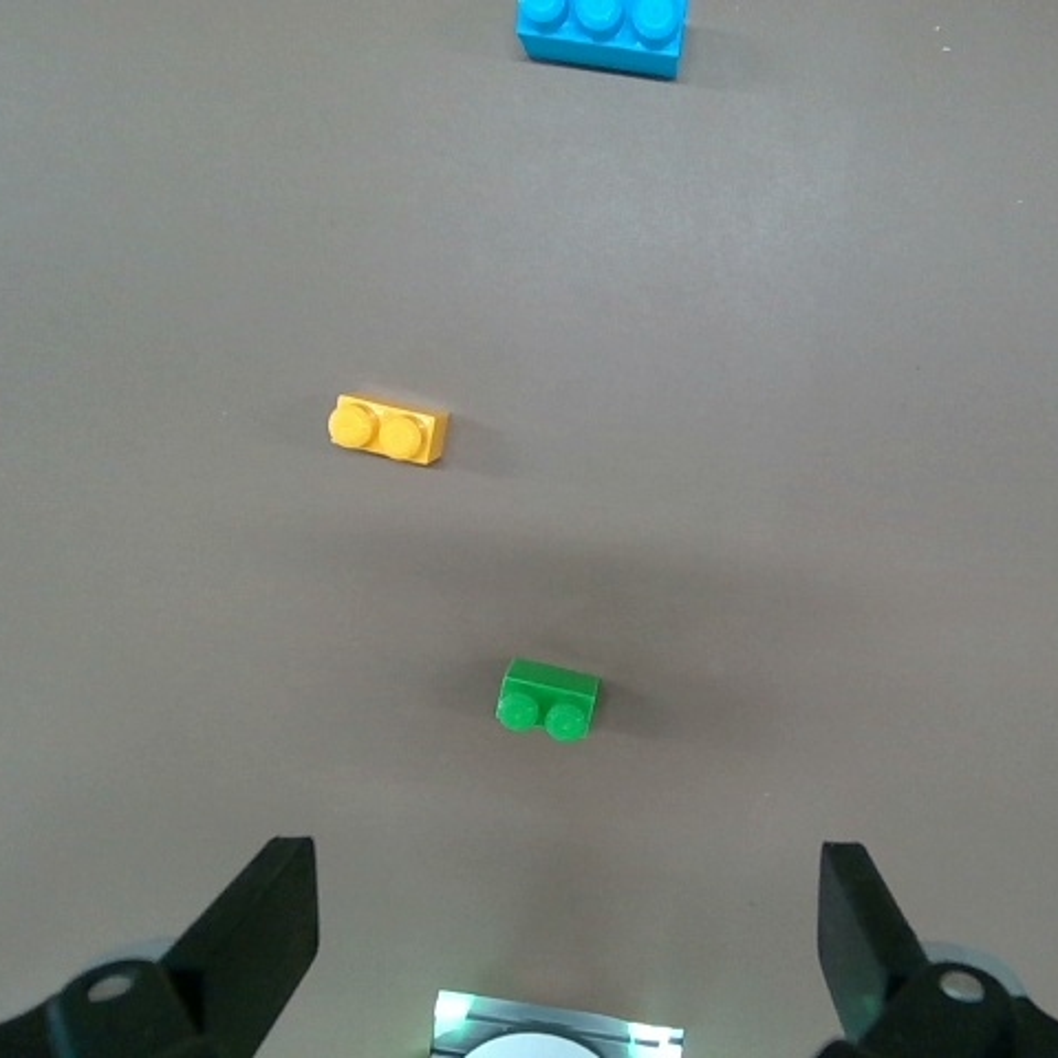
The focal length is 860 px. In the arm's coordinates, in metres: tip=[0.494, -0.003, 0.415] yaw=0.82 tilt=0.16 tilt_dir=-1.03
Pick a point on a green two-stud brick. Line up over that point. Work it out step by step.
Green two-stud brick: at (543, 695)
Spot straight below the gripper: (638, 481)
Gap right in the image ~ -0.063 m
Gap up in the image ~ -0.135 m
Image right, in the arm's axes = (cos(yaw), sin(yaw)) = (cos(0.82), sin(0.82)) = (0.682, 0.731)
Image up, in the arm's axes = (-sin(yaw), cos(yaw)) = (-0.731, 0.682)
Move = gap right * image right + gap up * image up = -0.063 * (0.682, 0.731) + (-0.135) * (-0.731, 0.682) = (0.056, -0.138) m
Goal = tip + move = (0.494, -0.003) + (0.056, -0.138) = (0.550, -0.141) m
Distance to move = sqrt(0.056**2 + (-0.138)**2) = 0.149 m
Lined up before the move (within 0.02 m)? 0.149 >= 0.02, so no
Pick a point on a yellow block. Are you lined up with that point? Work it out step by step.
Yellow block: at (395, 430)
Spot straight below the gripper: (638, 481)
Gap right in the image ~ -0.146 m
Gap up in the image ~ 0.041 m
Image right, in the arm's axes = (cos(yaw), sin(yaw)) = (cos(0.82), sin(0.82)) = (0.682, 0.731)
Image up, in the arm's axes = (-sin(yaw), cos(yaw)) = (-0.731, 0.682)
Move = gap right * image right + gap up * image up = -0.146 * (0.682, 0.731) + 0.041 * (-0.731, 0.682) = (-0.130, -0.079) m
Goal = tip + move = (0.494, -0.003) + (-0.130, -0.079) = (0.364, -0.082) m
Distance to move = sqrt((-0.130)**2 + (-0.079)**2) = 0.152 m
Lined up (within 0.02 m)? 0.152 >= 0.02, so no
